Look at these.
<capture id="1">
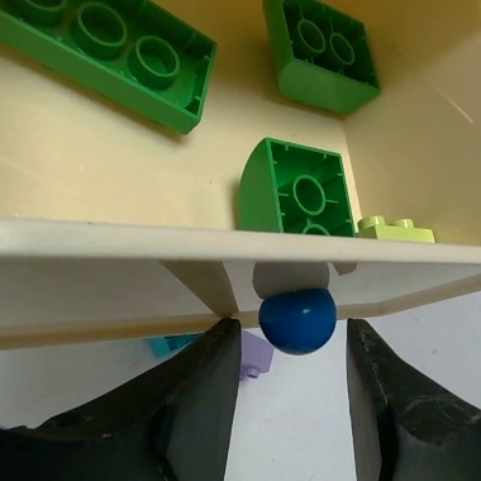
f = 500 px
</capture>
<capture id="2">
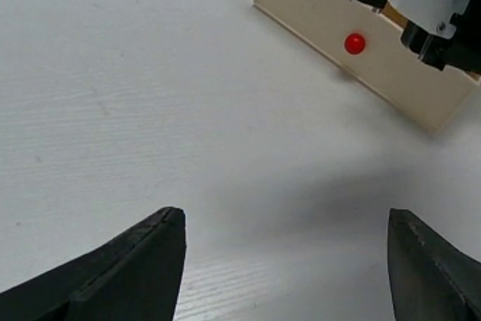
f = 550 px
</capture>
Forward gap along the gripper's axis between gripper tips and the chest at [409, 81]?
About 29.5 cm.
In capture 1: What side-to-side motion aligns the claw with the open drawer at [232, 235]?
Left by 0.6 cm.
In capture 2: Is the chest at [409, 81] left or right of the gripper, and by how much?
Right by 10.1 cm.
